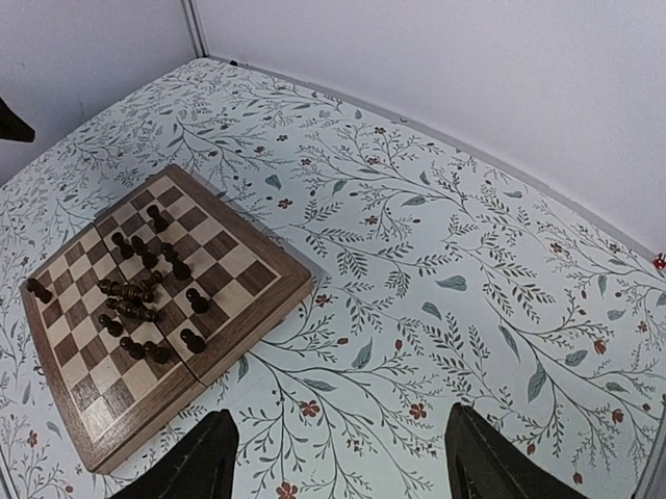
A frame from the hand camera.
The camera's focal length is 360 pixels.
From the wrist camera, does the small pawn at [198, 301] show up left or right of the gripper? Left
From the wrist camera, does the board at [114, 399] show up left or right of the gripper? Left
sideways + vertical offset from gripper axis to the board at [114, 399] Left by 0.199 metres, down by 0.147 metres
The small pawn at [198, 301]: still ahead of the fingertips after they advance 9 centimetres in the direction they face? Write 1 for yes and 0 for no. 1
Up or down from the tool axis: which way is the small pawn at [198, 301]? Down
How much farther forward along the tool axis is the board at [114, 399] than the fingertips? Approximately 0.113 metres
